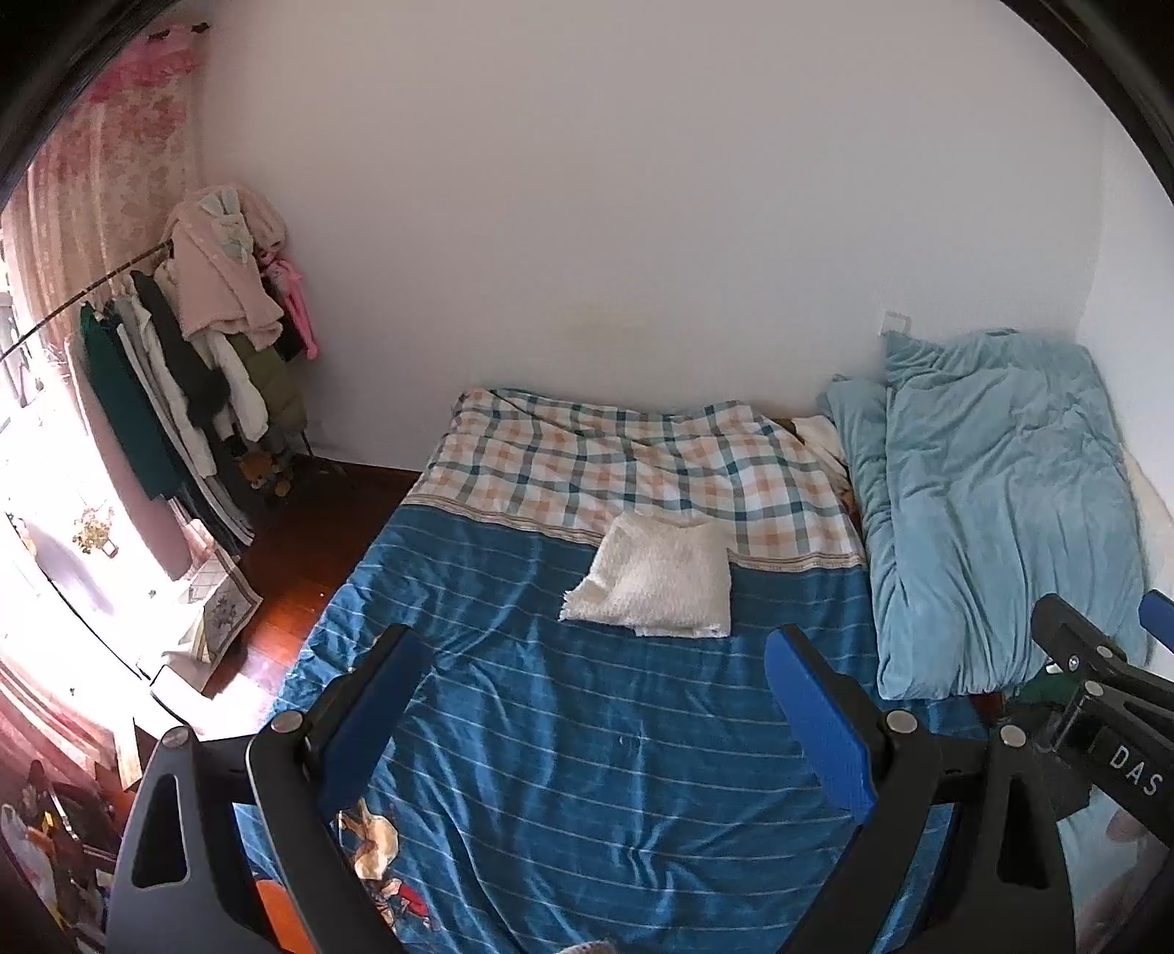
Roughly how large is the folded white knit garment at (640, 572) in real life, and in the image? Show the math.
Actual size ~ 29.2 cm
Endpoints: (589, 571), (730, 574)
Apparent size = sqrt((730 - 589)**2 + (574 - 571)**2) = 141 px
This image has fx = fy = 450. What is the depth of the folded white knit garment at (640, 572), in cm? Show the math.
Depth = focal length * actual size / apparent size = 450 * 29.2 / 141 = 93.2 cm
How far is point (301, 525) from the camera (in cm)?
167.9
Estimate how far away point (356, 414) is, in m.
1.707
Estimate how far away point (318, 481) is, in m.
1.883
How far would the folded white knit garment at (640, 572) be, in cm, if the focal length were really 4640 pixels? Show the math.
Depth = focal length * actual size / apparent size = 4640 * 29.2 / 141 = 960.9 cm
